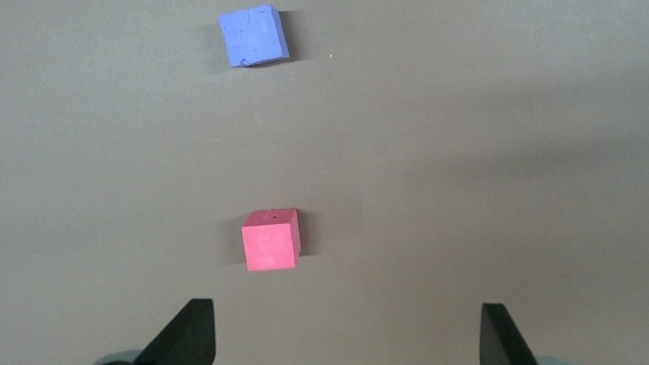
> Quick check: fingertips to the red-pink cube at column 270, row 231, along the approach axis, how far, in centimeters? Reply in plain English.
In the gripper's forward direction, the gap from the tips to the red-pink cube at column 270, row 231 measures 38.7 centimeters.
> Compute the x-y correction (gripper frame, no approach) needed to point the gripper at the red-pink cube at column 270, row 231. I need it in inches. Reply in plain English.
Aligning the claw with the red-pink cube at column 270, row 231 in the gripper frame takes 4.7 inches to the left and 2.5 inches down.
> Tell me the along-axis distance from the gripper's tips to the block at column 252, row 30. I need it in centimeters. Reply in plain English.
The axial distance from the jaws to the block at column 252, row 30 is 36.1 centimeters.
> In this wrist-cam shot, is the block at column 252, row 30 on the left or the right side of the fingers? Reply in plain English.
The lateral correction needed for the block at column 252, row 30 is to the left.
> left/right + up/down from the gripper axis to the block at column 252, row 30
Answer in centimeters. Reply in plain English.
The in-plane displacement from the gripper axis to the block at column 252, row 30 amounts to 13.1 centimeters to the left and 17.4 centimeters up.
